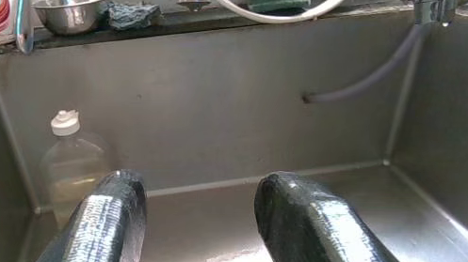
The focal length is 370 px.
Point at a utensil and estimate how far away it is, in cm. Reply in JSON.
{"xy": [74, 13], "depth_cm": 40.3}
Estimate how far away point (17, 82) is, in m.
0.427
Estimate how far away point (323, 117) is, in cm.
51.1
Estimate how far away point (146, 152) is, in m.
0.505
